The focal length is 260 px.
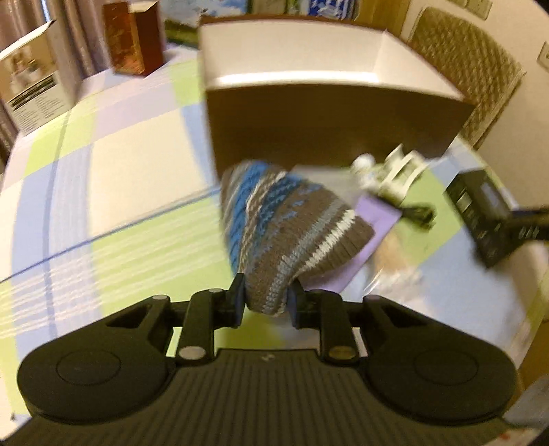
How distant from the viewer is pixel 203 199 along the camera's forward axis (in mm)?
268

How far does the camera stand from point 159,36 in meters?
0.37

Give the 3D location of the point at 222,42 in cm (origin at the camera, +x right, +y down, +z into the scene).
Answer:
(-7.2, -28.2, 33.6)

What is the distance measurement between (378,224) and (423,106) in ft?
0.48

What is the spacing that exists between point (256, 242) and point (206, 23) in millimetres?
358

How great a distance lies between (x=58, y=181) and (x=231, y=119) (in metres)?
0.27

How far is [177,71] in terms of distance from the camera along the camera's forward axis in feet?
1.35

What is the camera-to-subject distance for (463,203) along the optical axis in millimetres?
254

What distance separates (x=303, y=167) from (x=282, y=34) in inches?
9.96

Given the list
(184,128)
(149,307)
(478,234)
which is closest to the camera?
(149,307)

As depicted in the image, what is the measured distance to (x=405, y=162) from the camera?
27.9cm

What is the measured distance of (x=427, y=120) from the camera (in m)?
0.25

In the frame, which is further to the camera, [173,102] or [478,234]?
[173,102]

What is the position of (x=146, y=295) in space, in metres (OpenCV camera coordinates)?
(-0.111, 0.071, 0.209)

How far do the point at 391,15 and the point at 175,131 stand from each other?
2.954 feet

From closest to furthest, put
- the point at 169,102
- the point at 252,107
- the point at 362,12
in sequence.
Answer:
the point at 252,107, the point at 169,102, the point at 362,12

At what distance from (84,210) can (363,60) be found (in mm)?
529

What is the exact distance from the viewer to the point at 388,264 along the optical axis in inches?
8.49

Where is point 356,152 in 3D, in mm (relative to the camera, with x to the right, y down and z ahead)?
(103, -77, 278)

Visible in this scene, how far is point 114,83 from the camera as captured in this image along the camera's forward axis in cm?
39.6

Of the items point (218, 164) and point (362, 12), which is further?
point (362, 12)

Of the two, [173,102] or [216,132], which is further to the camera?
[173,102]

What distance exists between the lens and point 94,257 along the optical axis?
0.22m
